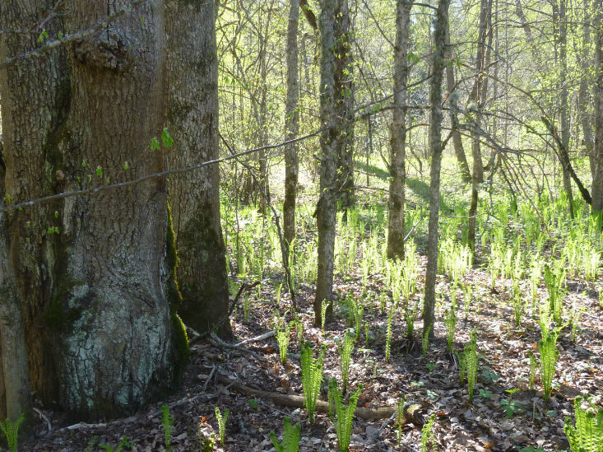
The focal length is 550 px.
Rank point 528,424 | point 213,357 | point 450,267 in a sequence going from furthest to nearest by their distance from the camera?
point 450,267 → point 213,357 → point 528,424

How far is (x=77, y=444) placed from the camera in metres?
3.02

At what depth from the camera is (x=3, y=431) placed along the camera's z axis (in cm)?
298

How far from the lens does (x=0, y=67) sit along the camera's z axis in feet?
6.59

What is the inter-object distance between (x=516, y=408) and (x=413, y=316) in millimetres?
1059

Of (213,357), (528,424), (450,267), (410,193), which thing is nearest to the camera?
(528,424)

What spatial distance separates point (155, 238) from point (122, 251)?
21 centimetres

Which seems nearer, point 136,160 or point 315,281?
point 136,160

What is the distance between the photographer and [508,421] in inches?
120

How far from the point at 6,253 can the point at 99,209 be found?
0.53m

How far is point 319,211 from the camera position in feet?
14.2

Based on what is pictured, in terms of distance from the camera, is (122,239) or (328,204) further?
(328,204)

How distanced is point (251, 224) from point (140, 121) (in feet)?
14.2

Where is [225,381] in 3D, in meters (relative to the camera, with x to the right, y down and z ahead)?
(-0.50, 1.03, 3.62)

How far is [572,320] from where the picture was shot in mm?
3966

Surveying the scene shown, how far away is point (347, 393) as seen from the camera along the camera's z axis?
3471 mm

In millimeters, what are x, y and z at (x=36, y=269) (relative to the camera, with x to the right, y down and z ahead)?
(-1503, 251, 3165)

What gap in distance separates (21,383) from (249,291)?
216 centimetres

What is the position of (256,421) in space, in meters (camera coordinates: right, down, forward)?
(-0.27, 1.16, 3.24)

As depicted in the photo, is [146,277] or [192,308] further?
[192,308]

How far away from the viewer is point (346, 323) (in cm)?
457

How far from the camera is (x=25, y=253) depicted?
3171mm

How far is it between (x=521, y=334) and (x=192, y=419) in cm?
254
